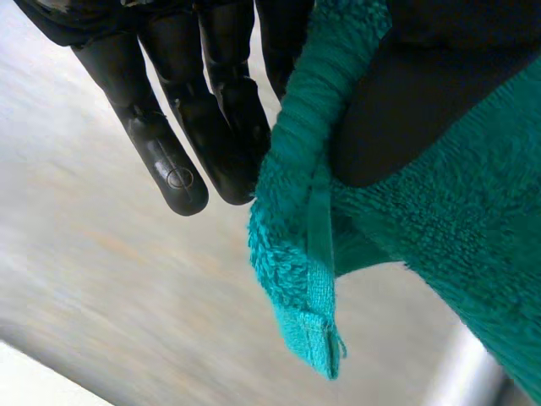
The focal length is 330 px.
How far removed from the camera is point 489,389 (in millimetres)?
426

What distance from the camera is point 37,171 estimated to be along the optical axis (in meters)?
0.57

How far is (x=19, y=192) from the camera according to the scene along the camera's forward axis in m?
0.57

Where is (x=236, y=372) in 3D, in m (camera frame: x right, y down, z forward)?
(-0.058, 0.277, 0.548)

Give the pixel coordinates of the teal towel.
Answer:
[439, 244]

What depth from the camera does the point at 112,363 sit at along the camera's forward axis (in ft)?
1.79

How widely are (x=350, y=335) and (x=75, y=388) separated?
0.46 m

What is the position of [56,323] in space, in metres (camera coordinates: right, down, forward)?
(-0.359, 0.197, 0.549)

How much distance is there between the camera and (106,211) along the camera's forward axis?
56.8cm

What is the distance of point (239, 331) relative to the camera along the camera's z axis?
0.55 meters

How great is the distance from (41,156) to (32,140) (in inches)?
1.29

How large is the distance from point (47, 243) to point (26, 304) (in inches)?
4.21

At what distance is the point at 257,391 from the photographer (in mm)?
546

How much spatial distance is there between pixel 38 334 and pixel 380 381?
57.6 cm

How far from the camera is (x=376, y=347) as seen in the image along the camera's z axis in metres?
0.56
